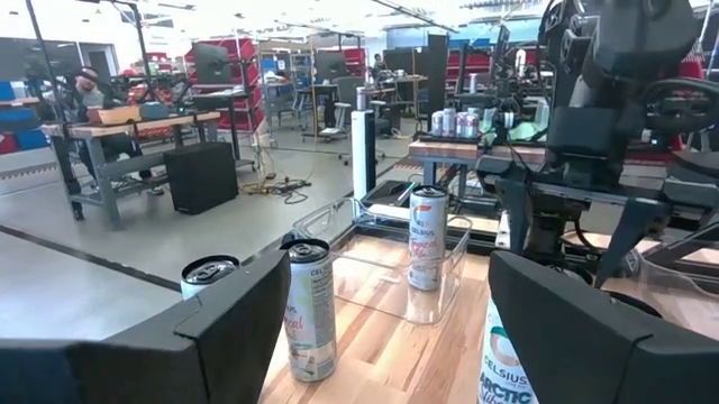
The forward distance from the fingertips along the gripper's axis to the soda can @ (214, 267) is 21.1 cm.
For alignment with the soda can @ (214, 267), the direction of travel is left.
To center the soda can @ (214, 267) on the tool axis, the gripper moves 15.4 cm to the left and 12.1 cm down.
